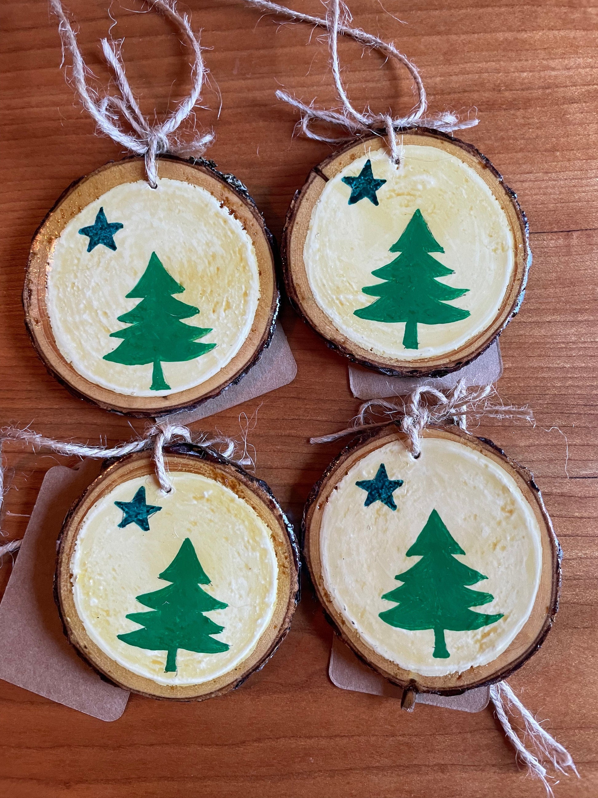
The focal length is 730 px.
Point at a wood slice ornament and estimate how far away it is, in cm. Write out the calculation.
Position in the image: (433, 558)
Edge pixels: (352, 446), (514, 668)
Apparent span = sqrt((514 - 352)**2 + (668 - 446)**2) = 275 px
Physical span ~ 7.8 cm
Distance from the camera = focal length * physical span / apparent span = 730 * 7.8 / 275 = 20.7 cm
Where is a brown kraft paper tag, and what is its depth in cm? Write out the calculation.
Position in the image: (379, 685)
Edge pixels: (328, 666), (483, 708)
Apparent span = sqrt((483 - 328)**2 + (708 - 666)**2) = 161 px
Physical span ~ 4.7 cm
Distance from the camera = focal length * physical span / apparent span = 730 * 4.7 / 161 = 21.3 cm
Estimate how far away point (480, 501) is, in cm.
20.7
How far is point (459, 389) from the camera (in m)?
0.212
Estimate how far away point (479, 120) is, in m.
0.219
